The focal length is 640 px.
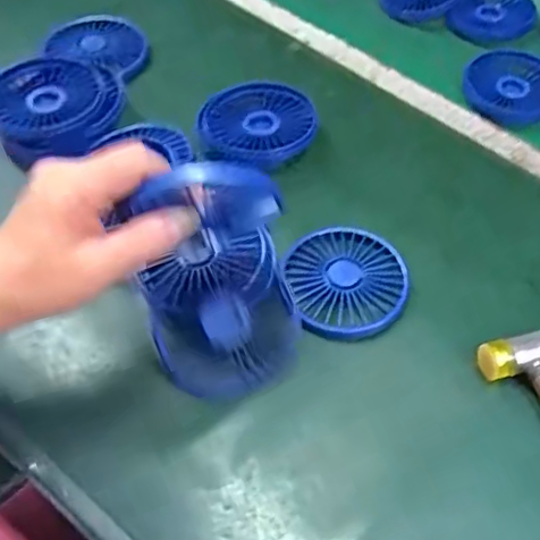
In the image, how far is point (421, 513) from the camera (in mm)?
359

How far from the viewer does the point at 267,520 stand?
0.356 metres

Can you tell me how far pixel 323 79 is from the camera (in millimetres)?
578

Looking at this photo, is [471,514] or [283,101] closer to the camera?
[471,514]

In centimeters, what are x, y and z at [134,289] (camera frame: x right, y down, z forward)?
(-9.2, 1.4, 45.0)

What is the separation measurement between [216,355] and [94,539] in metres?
0.127

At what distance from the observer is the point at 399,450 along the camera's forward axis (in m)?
0.378

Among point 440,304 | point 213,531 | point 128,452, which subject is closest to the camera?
point 213,531

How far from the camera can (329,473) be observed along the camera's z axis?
1.212 ft

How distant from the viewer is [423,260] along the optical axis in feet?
1.510

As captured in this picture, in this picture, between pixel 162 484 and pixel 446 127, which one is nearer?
pixel 162 484

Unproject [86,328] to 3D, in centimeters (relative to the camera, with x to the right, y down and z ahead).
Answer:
(-12.5, 4.1, 45.2)

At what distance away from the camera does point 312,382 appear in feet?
1.309

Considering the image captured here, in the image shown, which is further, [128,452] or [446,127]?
[446,127]

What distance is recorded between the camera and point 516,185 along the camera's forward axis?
0.502 m

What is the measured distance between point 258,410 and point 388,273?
0.131m

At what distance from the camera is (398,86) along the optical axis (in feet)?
1.888

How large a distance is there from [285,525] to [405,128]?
340 mm

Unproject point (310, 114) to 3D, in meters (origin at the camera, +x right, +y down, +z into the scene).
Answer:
(0.032, -0.122, 0.516)

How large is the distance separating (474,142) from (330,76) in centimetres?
14.0

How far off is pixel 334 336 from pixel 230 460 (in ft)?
0.341

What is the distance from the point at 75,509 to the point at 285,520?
12.0cm

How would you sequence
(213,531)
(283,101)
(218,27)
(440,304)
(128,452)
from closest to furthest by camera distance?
(213,531) < (128,452) < (440,304) < (283,101) < (218,27)
